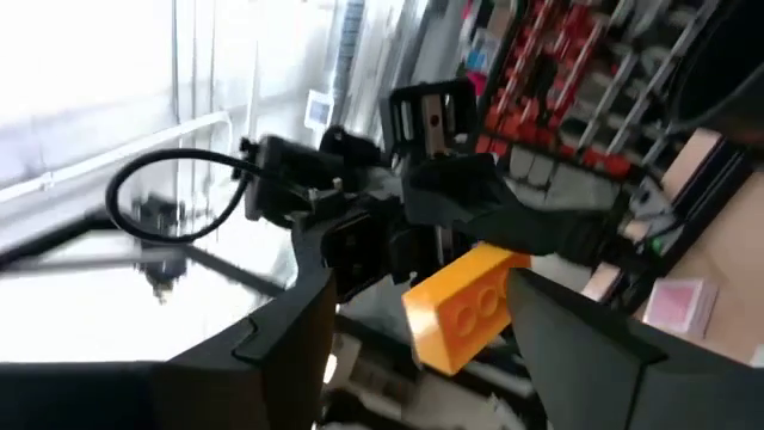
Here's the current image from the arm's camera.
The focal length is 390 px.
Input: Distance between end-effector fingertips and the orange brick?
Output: 48 mm
